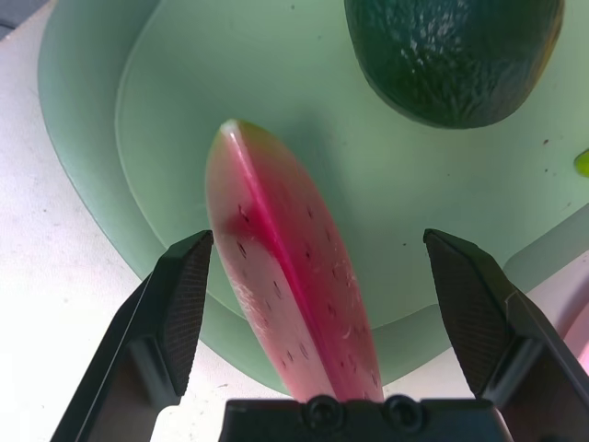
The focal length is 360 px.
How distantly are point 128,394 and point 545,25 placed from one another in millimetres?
141

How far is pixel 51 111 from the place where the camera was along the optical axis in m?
0.141

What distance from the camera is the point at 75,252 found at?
0.155 metres

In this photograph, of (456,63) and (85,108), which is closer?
(456,63)

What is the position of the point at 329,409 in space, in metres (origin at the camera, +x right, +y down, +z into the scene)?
(0.007, 0.033, 0.063)

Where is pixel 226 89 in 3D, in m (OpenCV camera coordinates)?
(-0.025, -0.052, 0.144)

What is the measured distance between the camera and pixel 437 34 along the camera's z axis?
10.2cm

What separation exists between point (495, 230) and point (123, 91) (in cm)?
17.0

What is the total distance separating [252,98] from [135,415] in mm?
115

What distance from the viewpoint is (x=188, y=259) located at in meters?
0.102

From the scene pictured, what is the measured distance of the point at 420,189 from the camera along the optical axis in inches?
6.25

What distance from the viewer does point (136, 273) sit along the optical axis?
159mm

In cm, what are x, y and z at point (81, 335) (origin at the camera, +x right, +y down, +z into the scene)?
(-9.5, 5.2, 16.4)

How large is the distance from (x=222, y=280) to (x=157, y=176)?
2.09 inches

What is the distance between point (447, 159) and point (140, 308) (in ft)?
0.443

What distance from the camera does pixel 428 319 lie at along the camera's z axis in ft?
0.561

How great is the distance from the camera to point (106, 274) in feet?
0.519

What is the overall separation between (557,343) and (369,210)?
9.3 cm

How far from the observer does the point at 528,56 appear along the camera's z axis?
0.103m
